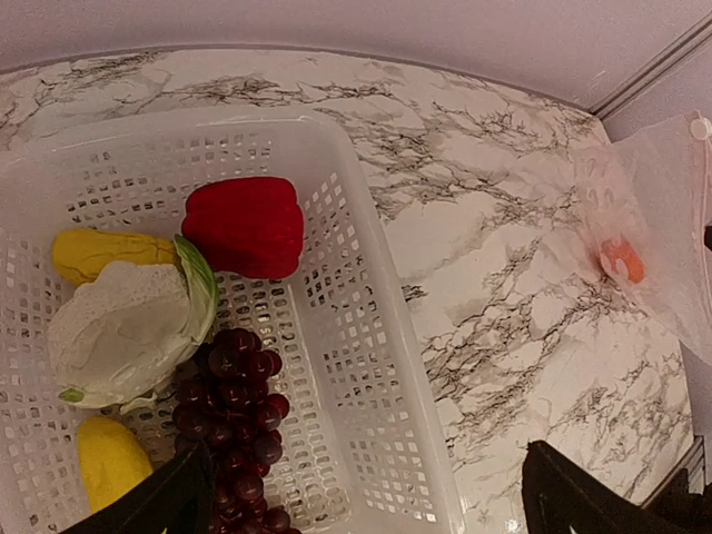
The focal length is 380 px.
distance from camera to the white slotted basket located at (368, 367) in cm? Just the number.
24.5

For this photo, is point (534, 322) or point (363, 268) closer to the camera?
point (363, 268)

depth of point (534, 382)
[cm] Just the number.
37.7

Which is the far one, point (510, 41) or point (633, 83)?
point (633, 83)

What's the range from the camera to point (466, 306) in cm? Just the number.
37.4

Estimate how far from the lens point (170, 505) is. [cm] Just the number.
6.9

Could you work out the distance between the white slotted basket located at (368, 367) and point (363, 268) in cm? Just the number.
6.6

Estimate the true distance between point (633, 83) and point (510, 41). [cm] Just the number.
34.8

